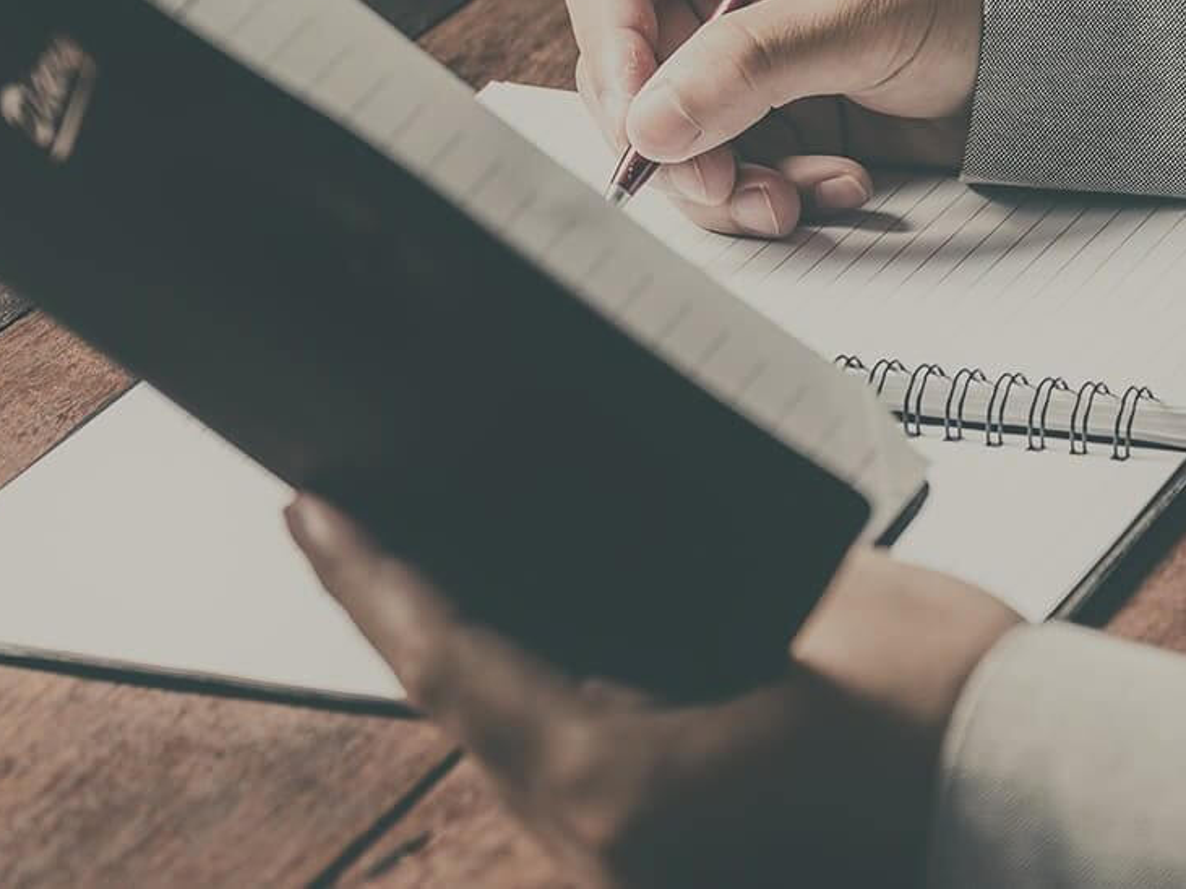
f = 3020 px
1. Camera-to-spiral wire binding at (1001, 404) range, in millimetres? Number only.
693
